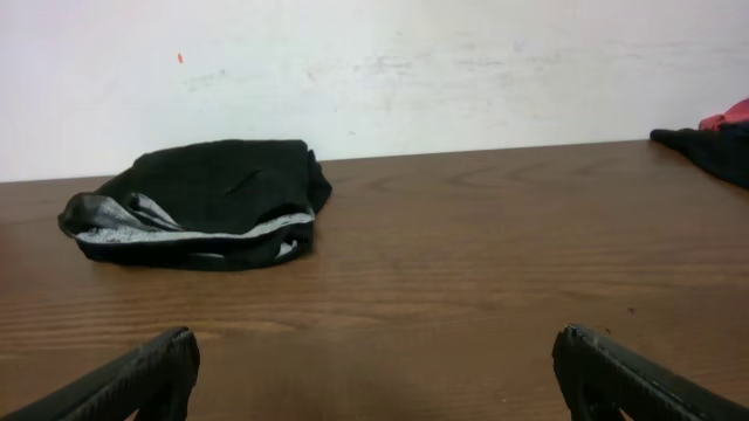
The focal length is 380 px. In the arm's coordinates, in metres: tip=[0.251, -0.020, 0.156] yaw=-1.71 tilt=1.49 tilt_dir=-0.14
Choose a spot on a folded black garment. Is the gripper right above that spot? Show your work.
Folded black garment: at (206, 205)
Going straight down, the gripper lands: below the image
Offset right in the image ≈ -0.190 m
Offset up in the image ≈ 0.298 m
Image right, in the arm's axes = (cos(yaw), sin(yaw)) = (cos(-1.71), sin(-1.71)) = (-0.139, -0.990)
Image up, in the arm's axes = (-sin(yaw), cos(yaw)) = (0.990, -0.139)
Move = offset right × image right + offset up × image up = -0.190 × (-0.139, -0.990) + 0.298 × (0.990, -0.139) = (0.321, 0.147) m
Goal = tip + move = (0.251, -0.020) + (0.321, 0.147) = (0.572, 0.127) m
Distance to move = √(0.321² + 0.147²) = 0.353 m
Lined up (within 0.02 m)? 0.353 ≥ 0.02, so no
